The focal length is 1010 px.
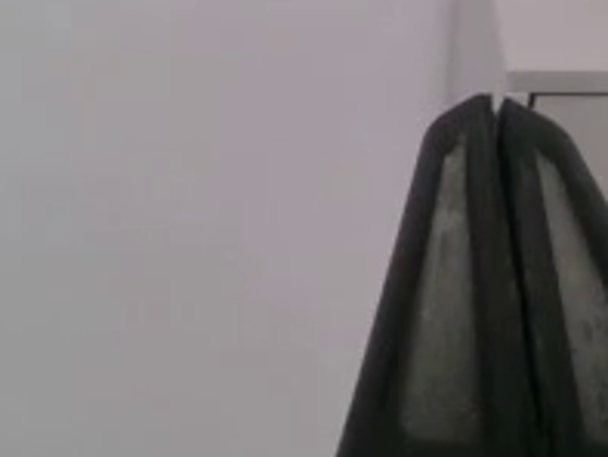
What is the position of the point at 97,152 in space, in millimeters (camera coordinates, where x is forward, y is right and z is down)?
(646, -128, -49)

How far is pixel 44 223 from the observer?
686mm

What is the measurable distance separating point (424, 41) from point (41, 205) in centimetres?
27.5

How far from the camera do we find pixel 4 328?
75.4 centimetres

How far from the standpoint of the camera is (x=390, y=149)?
2.066ft

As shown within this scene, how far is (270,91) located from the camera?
0.61 meters

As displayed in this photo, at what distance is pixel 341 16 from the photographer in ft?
1.88

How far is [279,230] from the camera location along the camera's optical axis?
0.68m

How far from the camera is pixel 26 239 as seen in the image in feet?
2.28

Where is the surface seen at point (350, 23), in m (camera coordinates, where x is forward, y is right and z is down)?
(0.575, 0.028, -0.119)

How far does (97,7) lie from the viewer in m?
0.58

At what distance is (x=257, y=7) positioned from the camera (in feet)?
1.89

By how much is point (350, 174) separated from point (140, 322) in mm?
204

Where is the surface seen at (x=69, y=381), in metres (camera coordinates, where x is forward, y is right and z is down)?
(0.789, -0.175, 0.114)
